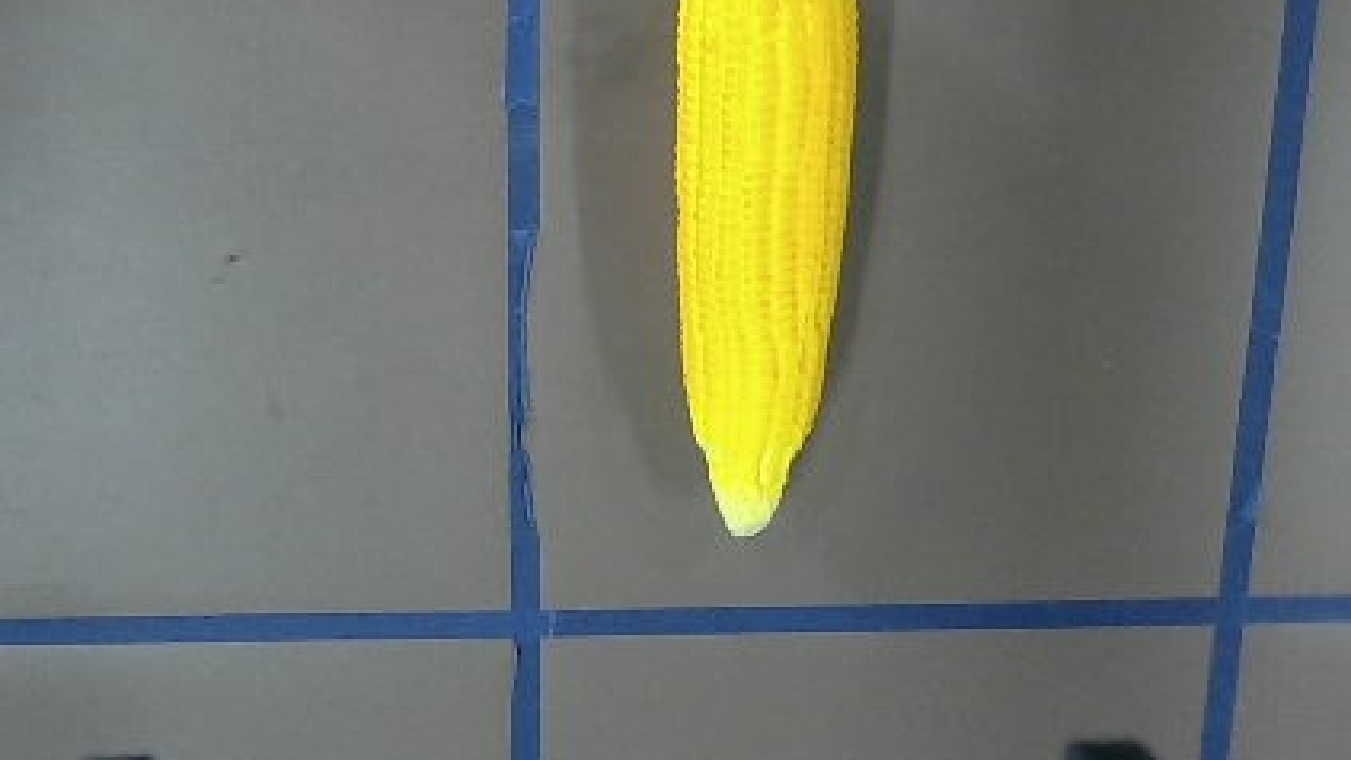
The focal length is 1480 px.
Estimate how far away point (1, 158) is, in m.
0.458
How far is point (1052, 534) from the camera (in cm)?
48.9
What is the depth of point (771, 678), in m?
0.502
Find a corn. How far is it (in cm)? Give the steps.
Location: (764, 14)
Edge pixels: (680, 226), (846, 230)
Apparent span = sqrt((846 - 680)^2 + (230 - 226)^2) = 166 px
True span: about 4.8 cm
Distance from the camera = focal length * true span / apparent span = 1480 * 4.8 / 166 = 42.8 cm
